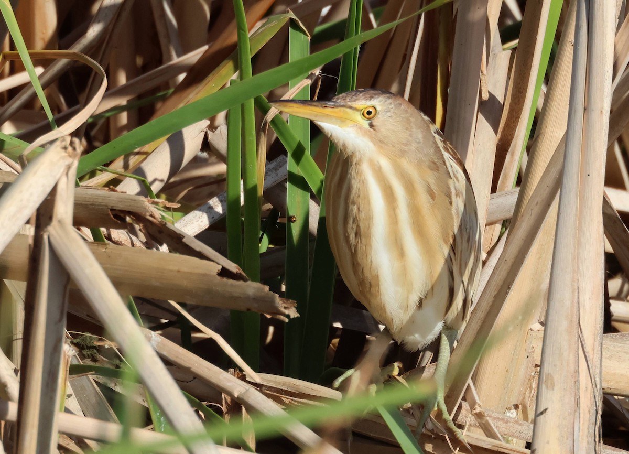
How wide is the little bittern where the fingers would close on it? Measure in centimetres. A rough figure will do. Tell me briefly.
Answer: Something like 10 centimeters.
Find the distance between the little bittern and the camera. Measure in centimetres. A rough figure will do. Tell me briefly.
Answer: Maybe 68 centimeters.
